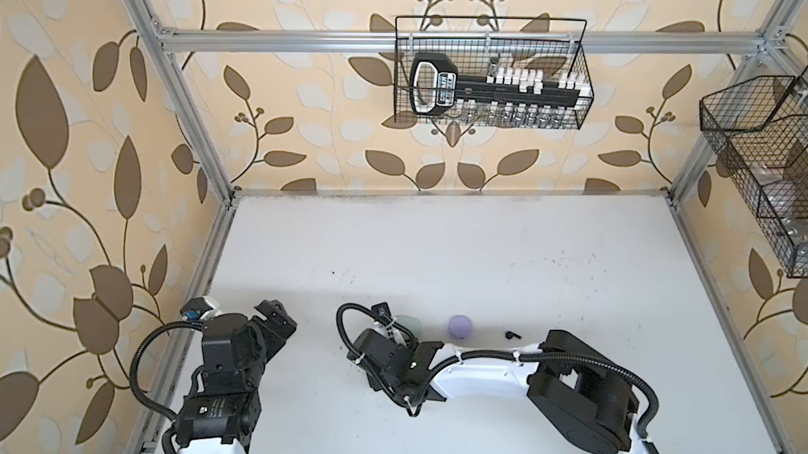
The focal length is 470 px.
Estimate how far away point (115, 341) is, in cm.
84.5
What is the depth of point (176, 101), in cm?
102.5
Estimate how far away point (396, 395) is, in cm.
71.2
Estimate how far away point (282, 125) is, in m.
1.106
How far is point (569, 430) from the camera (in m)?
0.512
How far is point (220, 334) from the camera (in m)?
0.578
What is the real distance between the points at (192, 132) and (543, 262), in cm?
86.6
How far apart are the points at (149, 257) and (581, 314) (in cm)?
89.8
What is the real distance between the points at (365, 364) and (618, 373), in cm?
36.6
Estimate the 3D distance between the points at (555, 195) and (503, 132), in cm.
23.3
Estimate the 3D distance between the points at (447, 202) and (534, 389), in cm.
75.0
